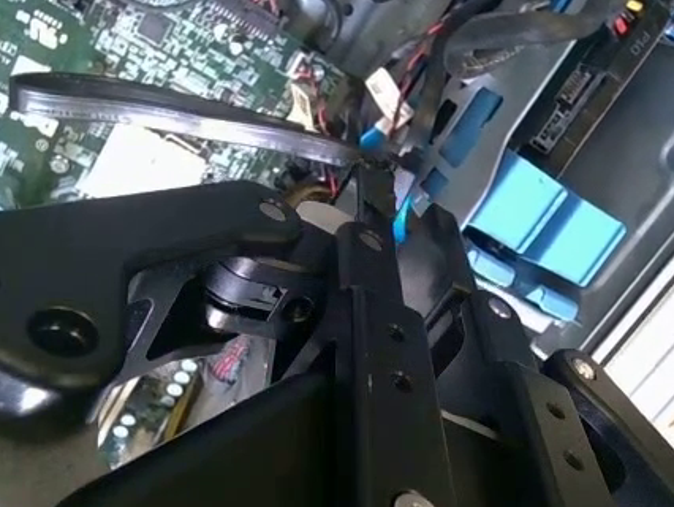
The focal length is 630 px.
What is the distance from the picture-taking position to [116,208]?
9.2 centimetres

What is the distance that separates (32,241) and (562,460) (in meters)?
0.072

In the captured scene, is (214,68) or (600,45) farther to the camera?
(214,68)

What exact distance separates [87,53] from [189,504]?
0.858 ft

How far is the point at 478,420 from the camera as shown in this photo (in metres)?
0.098

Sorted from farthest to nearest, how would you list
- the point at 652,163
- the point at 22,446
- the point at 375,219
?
1. the point at 652,163
2. the point at 375,219
3. the point at 22,446

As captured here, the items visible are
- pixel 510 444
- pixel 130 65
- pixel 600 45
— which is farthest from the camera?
pixel 130 65

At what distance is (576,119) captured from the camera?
192mm

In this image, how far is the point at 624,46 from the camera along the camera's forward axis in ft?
0.567

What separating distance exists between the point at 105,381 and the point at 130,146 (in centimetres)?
24.3

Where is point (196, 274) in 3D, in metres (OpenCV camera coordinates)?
(-0.023, 0.003, 0.104)

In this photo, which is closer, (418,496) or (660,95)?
(418,496)

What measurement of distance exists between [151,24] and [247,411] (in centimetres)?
24.5

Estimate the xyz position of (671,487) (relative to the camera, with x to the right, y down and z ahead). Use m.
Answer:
(0.049, 0.034, 0.089)

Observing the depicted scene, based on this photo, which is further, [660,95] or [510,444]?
[660,95]

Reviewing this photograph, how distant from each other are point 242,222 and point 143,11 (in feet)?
0.690

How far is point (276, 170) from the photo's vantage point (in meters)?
0.318

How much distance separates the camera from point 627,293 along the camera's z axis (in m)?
0.214

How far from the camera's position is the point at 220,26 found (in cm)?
28.3

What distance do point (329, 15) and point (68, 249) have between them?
23.9cm

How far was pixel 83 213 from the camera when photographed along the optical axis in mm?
88

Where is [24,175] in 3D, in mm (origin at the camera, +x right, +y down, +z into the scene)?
(-144, -36, 297)

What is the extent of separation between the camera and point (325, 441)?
0.077 metres
